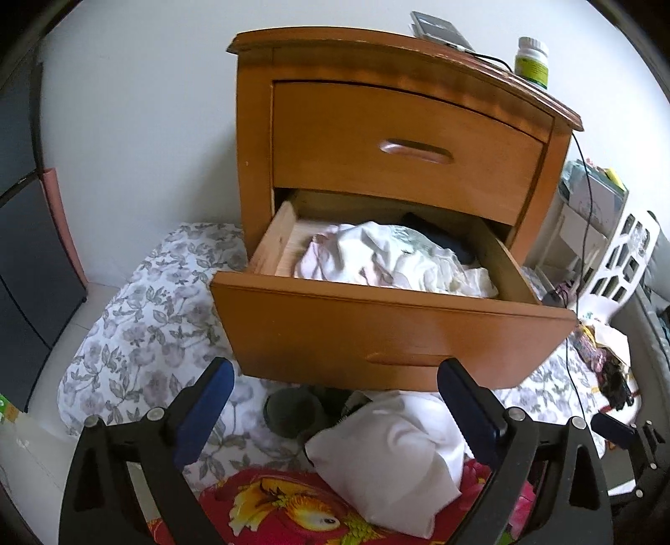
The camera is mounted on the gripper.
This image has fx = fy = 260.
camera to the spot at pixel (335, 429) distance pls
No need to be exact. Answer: Maybe 11 inches.
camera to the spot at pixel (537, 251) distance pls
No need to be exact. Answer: Maybe 29 inches.
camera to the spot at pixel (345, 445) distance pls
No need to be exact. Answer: Maybe 9 inches.
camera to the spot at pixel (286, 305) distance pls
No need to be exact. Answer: Maybe 8 inches.
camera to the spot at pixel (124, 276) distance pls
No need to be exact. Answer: Maybe 41 inches.
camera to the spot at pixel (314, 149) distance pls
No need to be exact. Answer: Maybe 12 inches.
